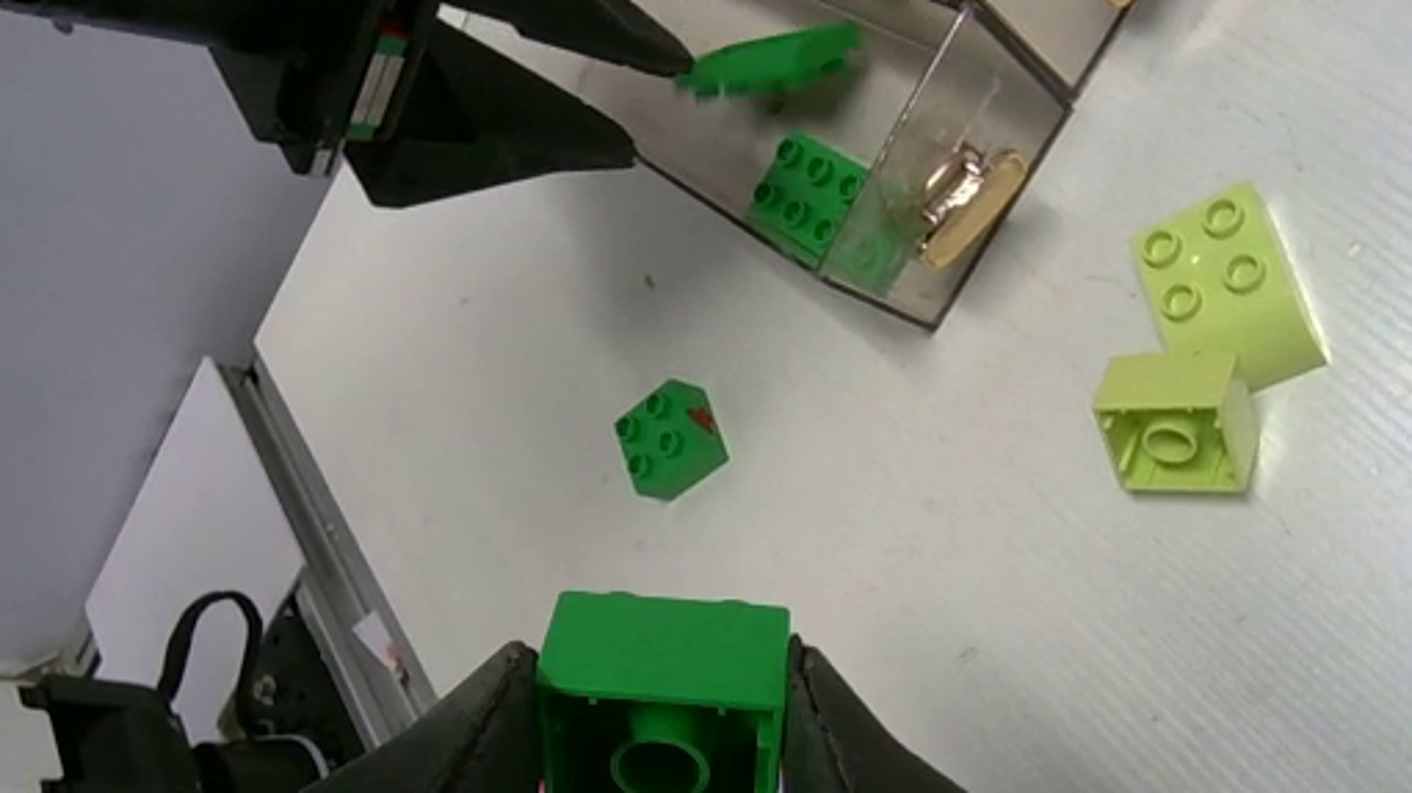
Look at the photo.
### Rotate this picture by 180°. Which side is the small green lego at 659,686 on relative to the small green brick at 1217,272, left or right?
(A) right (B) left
A

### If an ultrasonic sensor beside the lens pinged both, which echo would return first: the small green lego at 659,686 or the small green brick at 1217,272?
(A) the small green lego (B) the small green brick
A

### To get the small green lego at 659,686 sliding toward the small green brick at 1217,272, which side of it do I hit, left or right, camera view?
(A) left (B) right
A

